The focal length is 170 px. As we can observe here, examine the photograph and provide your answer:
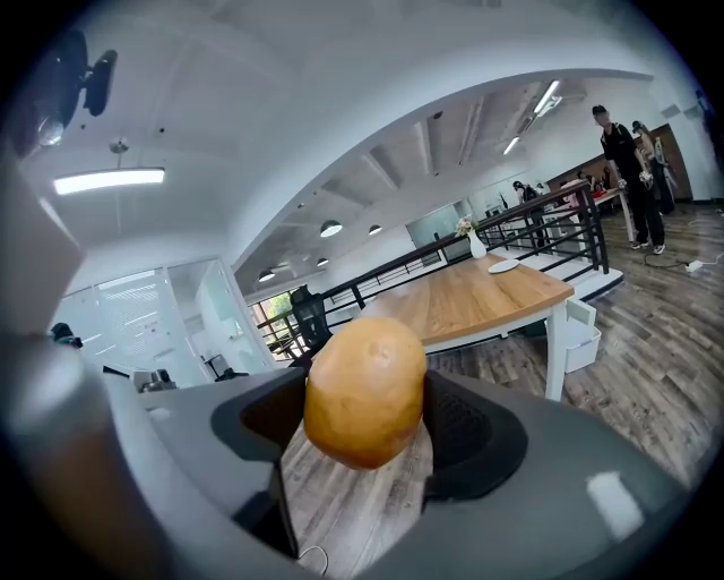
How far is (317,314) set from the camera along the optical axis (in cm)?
187.3

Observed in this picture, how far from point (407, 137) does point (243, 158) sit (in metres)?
3.79

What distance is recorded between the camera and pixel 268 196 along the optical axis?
2019 millimetres

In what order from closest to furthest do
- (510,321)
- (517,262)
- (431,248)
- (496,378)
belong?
1. (510,321)
2. (517,262)
3. (496,378)
4. (431,248)

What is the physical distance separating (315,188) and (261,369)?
10.868 feet

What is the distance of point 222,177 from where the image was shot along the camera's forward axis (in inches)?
86.90

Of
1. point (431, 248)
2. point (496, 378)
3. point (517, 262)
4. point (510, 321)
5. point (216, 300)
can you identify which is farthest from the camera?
point (216, 300)

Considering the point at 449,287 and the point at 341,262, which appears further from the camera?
the point at 341,262

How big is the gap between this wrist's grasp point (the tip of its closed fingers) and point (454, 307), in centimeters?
60.8

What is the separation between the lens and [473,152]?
160.67 inches

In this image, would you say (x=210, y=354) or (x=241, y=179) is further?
(x=210, y=354)

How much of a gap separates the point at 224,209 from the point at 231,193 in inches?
14.62

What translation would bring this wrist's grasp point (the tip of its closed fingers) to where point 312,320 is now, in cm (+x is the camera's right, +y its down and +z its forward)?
(-58.2, 31.8, 180.4)

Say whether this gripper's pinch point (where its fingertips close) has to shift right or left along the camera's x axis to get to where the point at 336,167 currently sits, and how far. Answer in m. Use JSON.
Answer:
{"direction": "left", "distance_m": 0.292}

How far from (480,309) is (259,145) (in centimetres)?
320.8

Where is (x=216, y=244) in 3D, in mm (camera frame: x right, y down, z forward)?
(-2722, -812, 2533)

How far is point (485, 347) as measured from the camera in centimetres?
125.3

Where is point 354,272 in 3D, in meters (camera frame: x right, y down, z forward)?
(-0.403, -0.693, 7.551)

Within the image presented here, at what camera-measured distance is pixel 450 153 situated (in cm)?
433.6

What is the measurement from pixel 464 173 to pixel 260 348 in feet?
26.25

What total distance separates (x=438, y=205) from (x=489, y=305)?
6665 millimetres

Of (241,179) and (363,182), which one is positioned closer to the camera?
(241,179)

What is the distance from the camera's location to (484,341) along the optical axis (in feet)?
4.32

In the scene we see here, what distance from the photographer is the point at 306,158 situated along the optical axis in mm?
1660

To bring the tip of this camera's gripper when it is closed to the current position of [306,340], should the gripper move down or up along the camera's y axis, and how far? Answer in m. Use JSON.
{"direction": "down", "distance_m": 0.592}

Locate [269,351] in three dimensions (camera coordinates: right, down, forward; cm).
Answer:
(-172.2, 117.0, 279.7)

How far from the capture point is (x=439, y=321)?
1.854ft
